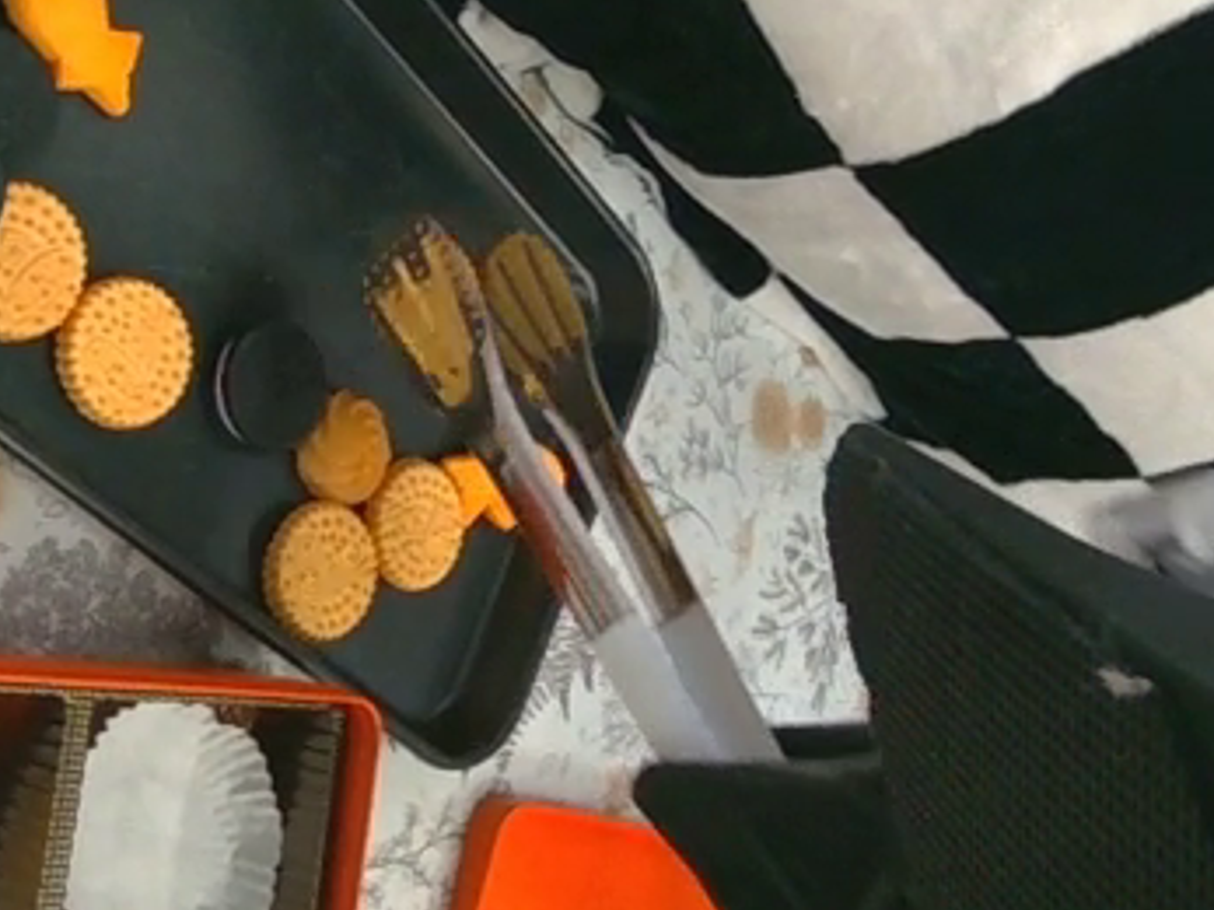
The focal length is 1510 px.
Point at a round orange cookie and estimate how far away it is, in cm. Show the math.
Position in the image: (323, 568)
Endpoints: (320, 502), (320, 638)
Size in the image = 638 - 502 = 136 px
Real size ≈ 4.8 cm
Depth = focal length * real size / size in the image = 1510 * 4.8 / 136 = 53.3 cm
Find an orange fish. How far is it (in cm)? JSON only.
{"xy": [57, 5], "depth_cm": 46.6}
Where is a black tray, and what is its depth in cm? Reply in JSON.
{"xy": [323, 120], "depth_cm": 56.2}
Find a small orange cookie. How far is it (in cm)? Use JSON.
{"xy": [15, 278], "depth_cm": 45.0}
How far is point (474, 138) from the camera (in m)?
0.620
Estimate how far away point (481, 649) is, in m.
0.601
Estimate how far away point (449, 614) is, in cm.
59.2
